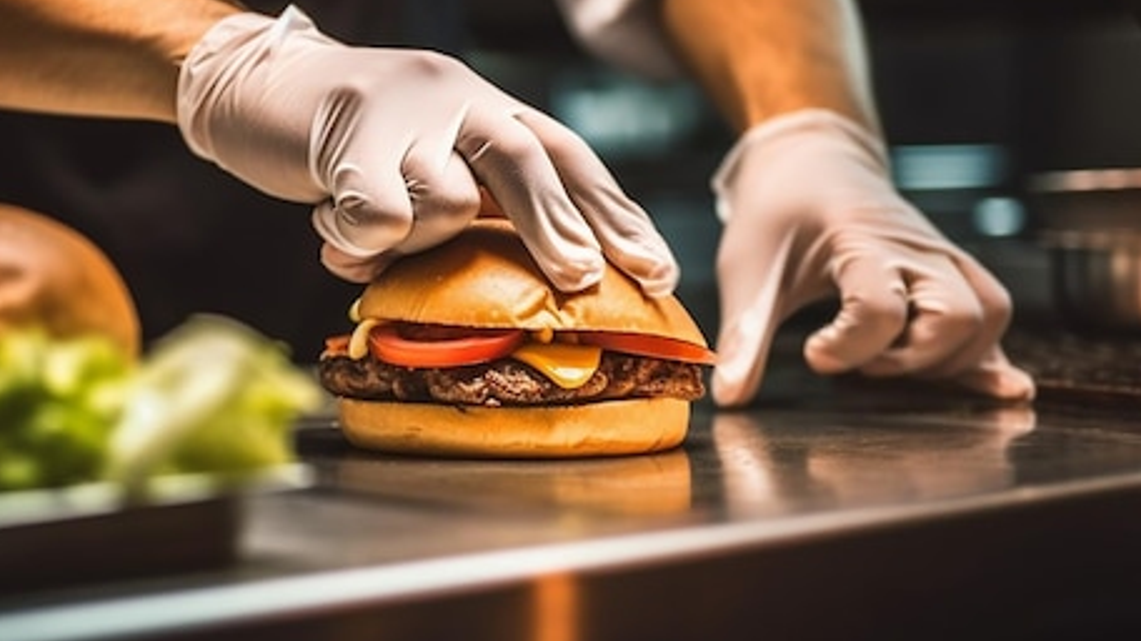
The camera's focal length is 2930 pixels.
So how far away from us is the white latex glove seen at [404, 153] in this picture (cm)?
around 99.4 cm

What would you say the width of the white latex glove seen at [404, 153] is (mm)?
around 83 mm

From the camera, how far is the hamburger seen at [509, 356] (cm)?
around 100.5 cm

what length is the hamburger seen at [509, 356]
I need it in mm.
around 131 mm

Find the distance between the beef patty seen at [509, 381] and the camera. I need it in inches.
around 39.2 in

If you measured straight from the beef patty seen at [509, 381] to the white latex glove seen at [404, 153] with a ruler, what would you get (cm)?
around 8.5 cm

